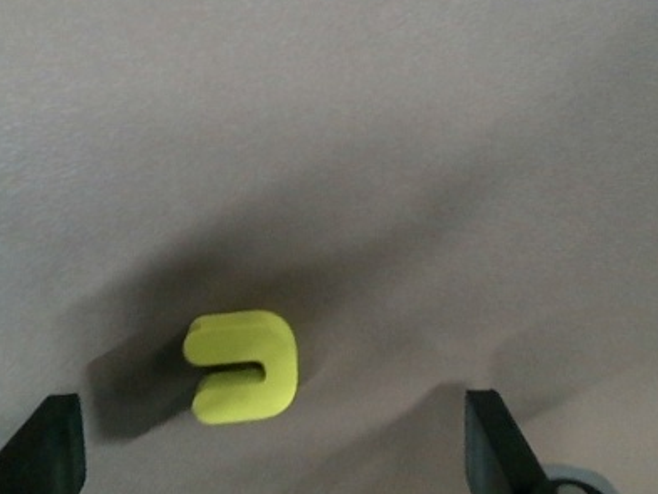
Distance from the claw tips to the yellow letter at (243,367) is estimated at 2 centimeters.
